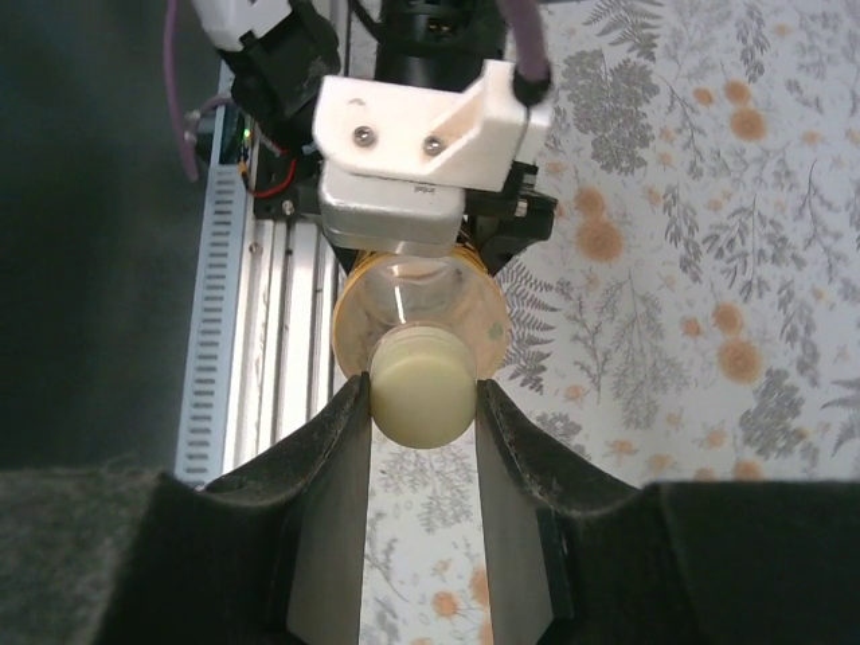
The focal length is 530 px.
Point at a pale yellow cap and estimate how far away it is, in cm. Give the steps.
Pixel: (422, 366)
Opposite edges: (423, 327), (423, 448)
Size in pixels = 448 - 327 = 121 px
Real size ≈ 3.3 cm
Depth = focal length · real size / size in pixels = 530 · 3.3 / 121 = 14.5 cm
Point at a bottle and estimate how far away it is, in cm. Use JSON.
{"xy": [422, 323], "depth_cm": 15.7}
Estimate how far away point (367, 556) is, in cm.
44.1
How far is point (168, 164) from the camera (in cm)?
52.8
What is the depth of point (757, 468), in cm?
47.0
